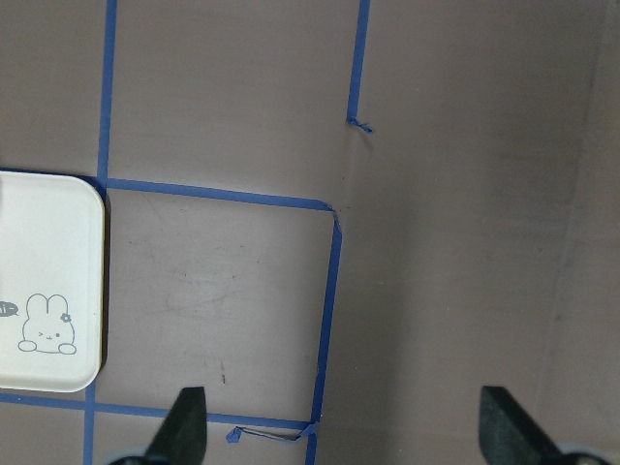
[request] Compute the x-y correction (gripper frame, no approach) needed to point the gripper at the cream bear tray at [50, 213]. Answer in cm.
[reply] Left by 27.5 centimeters / up by 4.7 centimeters
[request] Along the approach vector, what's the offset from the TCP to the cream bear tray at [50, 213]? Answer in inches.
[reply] 11.6 inches
